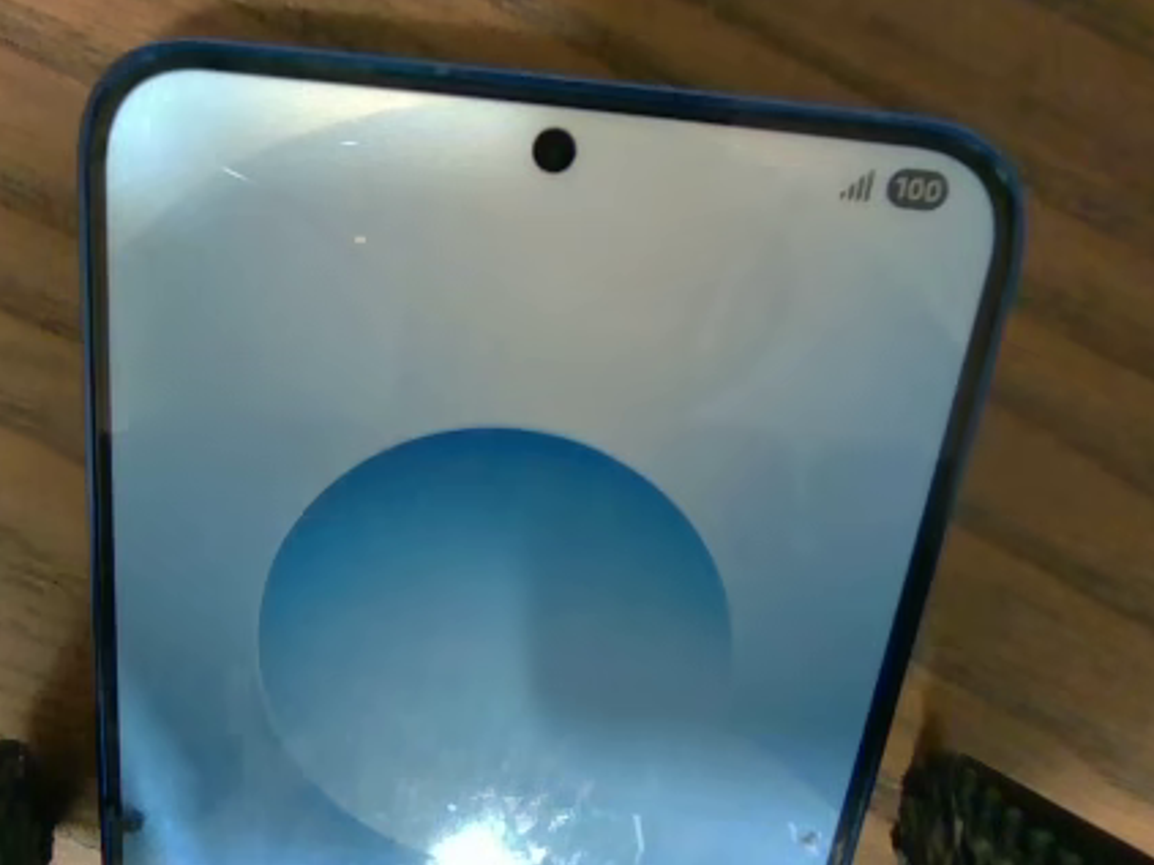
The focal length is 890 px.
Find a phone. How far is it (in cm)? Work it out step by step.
Position in the image: (541, 331)
Edge pixels: (94, 507), (948, 507)
Size in pixels = 948 - 94 = 854 px
Actual size: about 7.7 cm
Depth = focal length * actual size / size in pixels = 890 * 7.7 / 854 = 8.0 cm
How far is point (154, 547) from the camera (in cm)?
8.0
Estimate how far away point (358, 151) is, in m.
0.070
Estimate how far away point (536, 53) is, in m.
0.075
